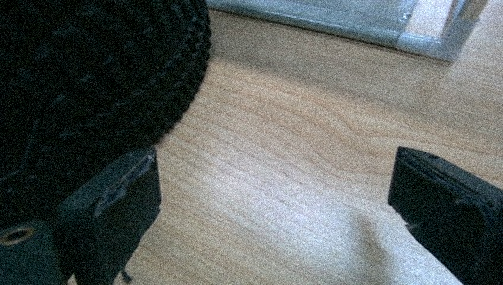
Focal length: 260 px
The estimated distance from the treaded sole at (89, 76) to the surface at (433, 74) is 19 cm.
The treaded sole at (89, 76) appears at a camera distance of 11 cm.
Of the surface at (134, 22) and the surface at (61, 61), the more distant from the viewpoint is the surface at (134, 22).
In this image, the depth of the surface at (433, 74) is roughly 16 cm.
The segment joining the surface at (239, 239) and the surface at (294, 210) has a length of 3 cm.
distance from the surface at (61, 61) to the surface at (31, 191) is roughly 5 cm
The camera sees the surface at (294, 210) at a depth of 12 cm.
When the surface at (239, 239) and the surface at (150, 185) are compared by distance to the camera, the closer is the surface at (150, 185).
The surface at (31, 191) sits 10 cm from the camera.
